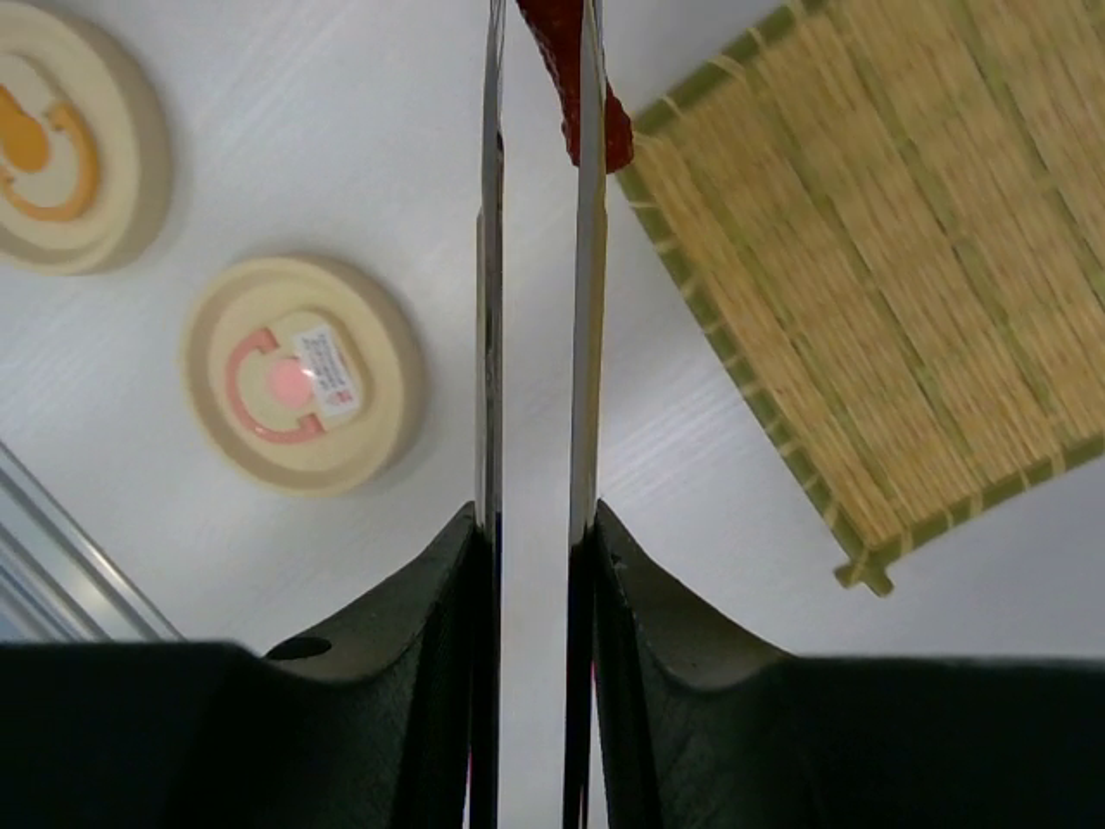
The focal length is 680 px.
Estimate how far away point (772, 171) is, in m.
0.257
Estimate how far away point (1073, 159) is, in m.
0.241
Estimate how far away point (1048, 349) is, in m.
0.260
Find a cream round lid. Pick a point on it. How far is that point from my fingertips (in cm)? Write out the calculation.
Where the fingertips would meet: pixel (535, 512), depth ≈ 14.9 cm
Cream round lid: pixel (301, 353), depth ≈ 30.5 cm
Forward = object depth − fingertip depth = 30.5 − 14.9 = 15.6 cm
Right of the fingertips ≈ -11.0 cm
Down from the fingertips ≈ -5.0 cm
Distance = √(forward² + right² + down²) = √(15.6² + (-11.0)² + (-5.0)²) = 19.7 cm
